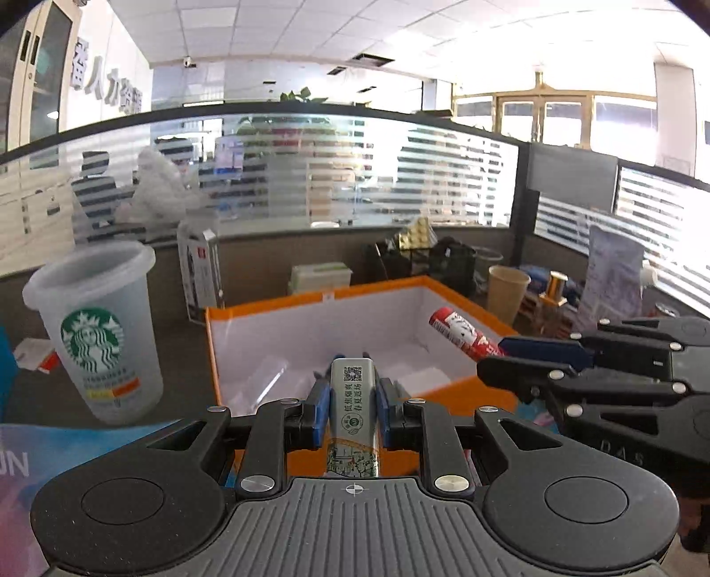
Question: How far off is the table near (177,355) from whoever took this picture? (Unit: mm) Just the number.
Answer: 423

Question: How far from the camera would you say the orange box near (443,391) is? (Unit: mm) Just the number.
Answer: 233

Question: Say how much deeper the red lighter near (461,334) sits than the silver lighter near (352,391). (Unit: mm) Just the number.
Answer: 64

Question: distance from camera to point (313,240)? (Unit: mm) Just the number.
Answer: 557

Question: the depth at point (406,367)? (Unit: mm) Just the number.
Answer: 418

